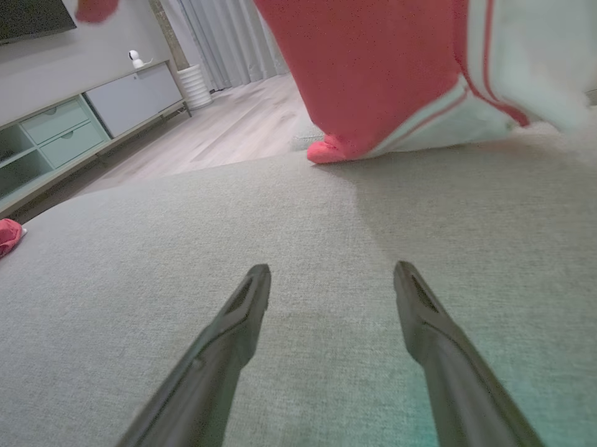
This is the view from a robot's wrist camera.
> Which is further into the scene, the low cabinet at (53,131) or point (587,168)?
low cabinet at (53,131)
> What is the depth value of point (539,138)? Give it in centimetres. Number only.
24.7
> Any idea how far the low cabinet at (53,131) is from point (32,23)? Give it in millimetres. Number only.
801
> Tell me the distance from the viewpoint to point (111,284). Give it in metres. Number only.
0.254
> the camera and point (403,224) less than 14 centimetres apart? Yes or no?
No.
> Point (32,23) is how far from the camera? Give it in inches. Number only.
82.2
